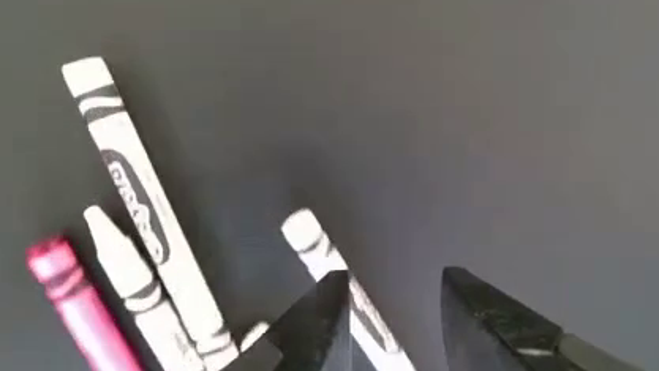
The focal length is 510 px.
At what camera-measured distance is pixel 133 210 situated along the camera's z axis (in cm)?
11.6

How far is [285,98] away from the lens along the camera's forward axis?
125 mm

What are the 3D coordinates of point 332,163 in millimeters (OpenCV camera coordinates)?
(1, -5, 130)

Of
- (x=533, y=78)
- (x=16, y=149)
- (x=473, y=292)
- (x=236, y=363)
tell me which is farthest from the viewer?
(x=533, y=78)

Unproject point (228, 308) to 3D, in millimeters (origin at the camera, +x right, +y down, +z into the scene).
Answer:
(-26, 31, 130)

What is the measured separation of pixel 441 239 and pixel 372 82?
0.150 feet

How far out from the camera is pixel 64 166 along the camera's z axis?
0.386ft

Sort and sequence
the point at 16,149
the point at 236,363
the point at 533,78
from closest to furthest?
the point at 236,363, the point at 16,149, the point at 533,78

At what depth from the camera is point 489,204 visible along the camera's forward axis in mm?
140

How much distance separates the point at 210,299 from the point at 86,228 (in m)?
0.033

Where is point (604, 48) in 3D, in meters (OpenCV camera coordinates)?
(0.075, -0.037, 0.140)

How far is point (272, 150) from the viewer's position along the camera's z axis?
12.7 cm

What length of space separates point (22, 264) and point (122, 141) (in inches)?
1.48

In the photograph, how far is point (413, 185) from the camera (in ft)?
0.443

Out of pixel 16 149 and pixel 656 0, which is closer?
pixel 16 149

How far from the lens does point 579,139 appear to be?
0.143 metres

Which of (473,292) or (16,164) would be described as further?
(16,164)

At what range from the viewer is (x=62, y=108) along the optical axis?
0.380ft

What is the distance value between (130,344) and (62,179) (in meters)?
0.044

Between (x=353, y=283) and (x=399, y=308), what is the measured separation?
0.64 inches

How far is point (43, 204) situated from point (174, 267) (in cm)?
3.3

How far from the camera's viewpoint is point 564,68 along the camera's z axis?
13.9 centimetres

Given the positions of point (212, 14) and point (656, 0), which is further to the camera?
point (656, 0)
